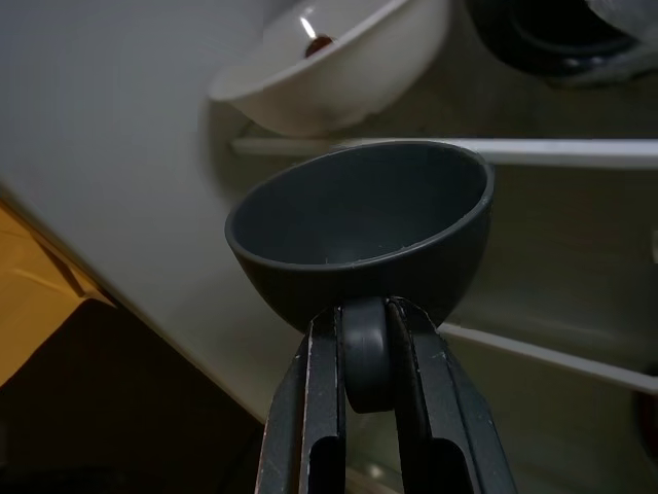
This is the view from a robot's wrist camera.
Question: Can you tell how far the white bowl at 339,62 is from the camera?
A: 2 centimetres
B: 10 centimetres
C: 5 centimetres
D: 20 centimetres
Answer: D

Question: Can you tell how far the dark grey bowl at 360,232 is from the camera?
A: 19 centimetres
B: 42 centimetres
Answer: A

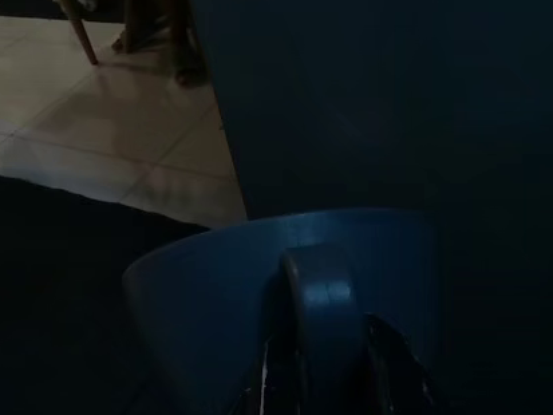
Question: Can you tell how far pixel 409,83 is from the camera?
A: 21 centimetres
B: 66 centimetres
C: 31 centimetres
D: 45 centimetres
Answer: C

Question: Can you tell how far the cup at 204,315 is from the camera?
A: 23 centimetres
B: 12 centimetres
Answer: B

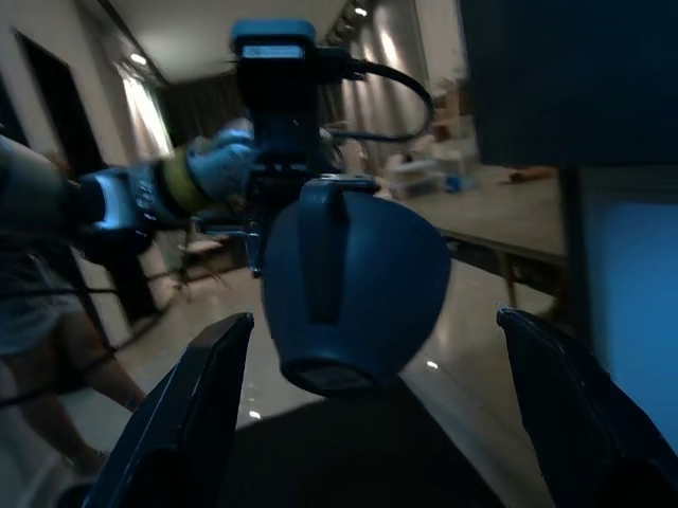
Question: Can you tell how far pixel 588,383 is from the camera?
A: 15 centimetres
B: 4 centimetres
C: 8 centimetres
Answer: C

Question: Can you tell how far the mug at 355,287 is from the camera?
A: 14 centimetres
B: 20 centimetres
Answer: A

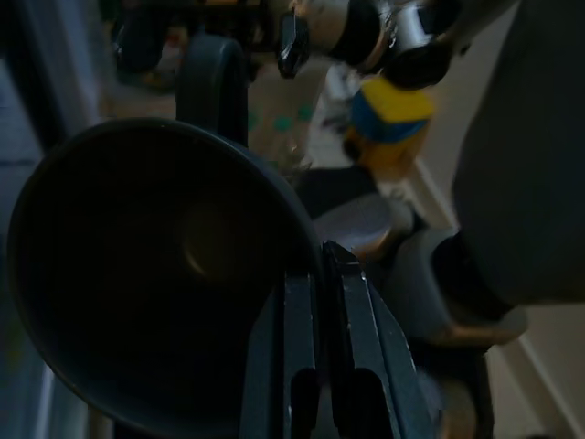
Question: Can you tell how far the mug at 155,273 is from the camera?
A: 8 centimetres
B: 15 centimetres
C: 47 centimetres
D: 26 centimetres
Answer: B

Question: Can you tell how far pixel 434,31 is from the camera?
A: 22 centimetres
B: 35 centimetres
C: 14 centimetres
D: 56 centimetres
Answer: B

